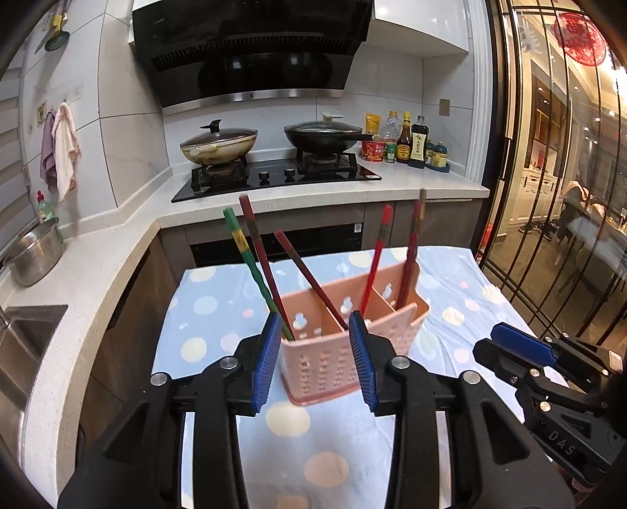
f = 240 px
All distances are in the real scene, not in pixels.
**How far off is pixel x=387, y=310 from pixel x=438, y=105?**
~131.5 centimeters.

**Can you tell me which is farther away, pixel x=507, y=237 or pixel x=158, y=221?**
Pixel x=507, y=237.

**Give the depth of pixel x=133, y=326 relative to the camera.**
~42.6 centimeters.

